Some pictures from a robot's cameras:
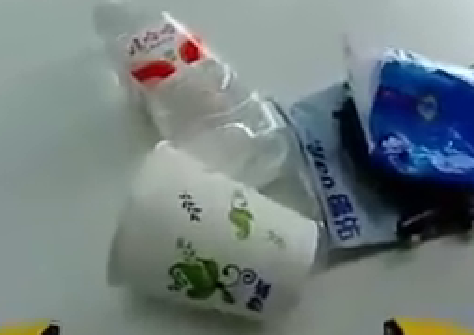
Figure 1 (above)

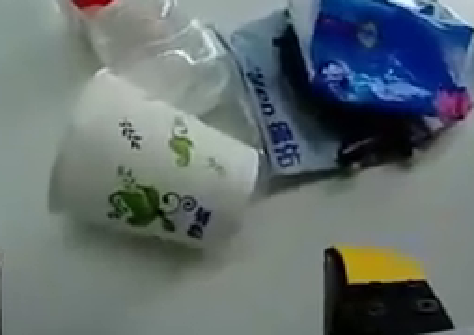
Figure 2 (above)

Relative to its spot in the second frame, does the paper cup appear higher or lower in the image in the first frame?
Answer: lower
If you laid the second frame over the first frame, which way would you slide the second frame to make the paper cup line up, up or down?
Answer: down
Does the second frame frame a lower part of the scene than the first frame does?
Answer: yes
